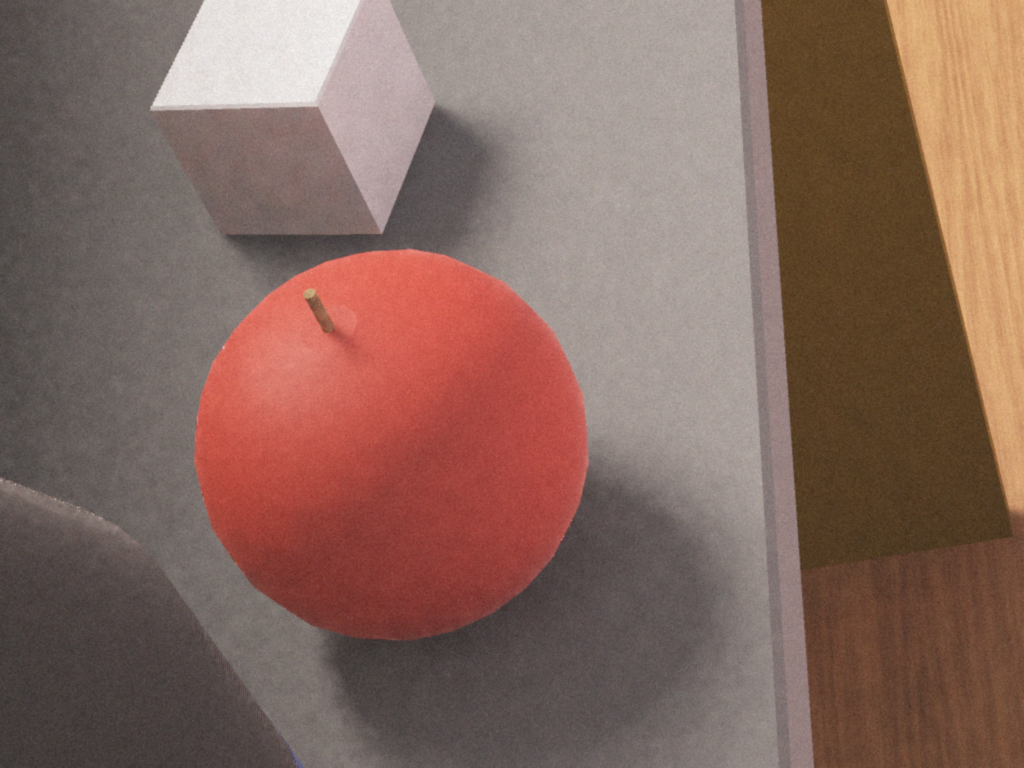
Operator: Depth to the block @ (295, 114), please. Say it as you would aloud.
Robot: five hundred forty millimetres
Operator: Depth reading at the surface at (437, 164)? Say it as you would aloud.
Robot: five hundred seventy-nine millimetres
Operator: What distance separates the surface at (109, 61) from the camera? Say it as you would aloud.
Robot: six hundred forty-eight millimetres
Operator: How far do you reckon the block @ (295, 114) is from the surface at (437, 164)? Say it as you would aloud.
Robot: fifty-one millimetres
Operator: What is the distance between the camera and the surface at (398, 81)? Say it as you would aloud.
Robot: five hundred seventy-three millimetres
Operator: Tell me the distance from the camera to the surface at (211, 672). Say it as you would aloud.
Robot: two hundred fifty-eight millimetres
Operator: Depth-wise, the surface at (904, 609) or the surface at (215, 370): which comes first?
Robot: the surface at (215, 370)
